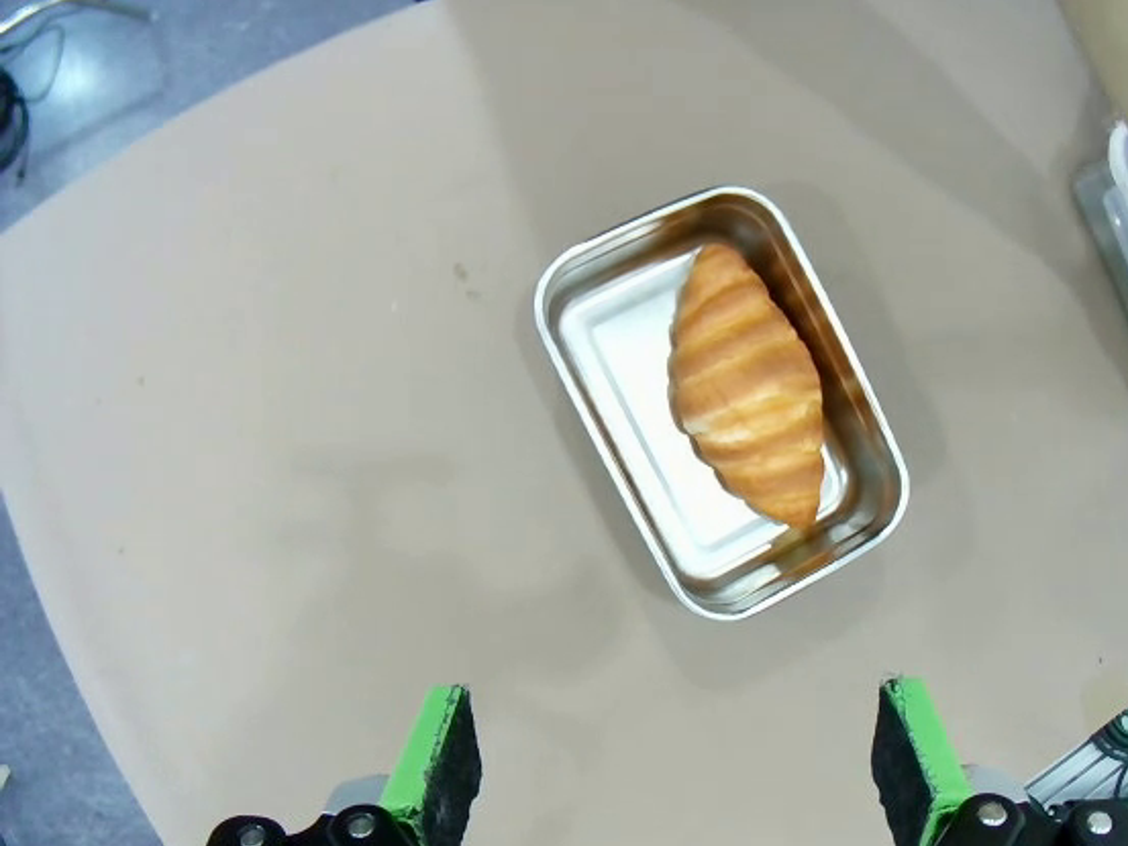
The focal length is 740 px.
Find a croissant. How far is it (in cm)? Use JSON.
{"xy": [745, 384], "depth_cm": 33.9}
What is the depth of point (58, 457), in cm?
32.9
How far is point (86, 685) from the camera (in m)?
0.338
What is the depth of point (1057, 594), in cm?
41.9
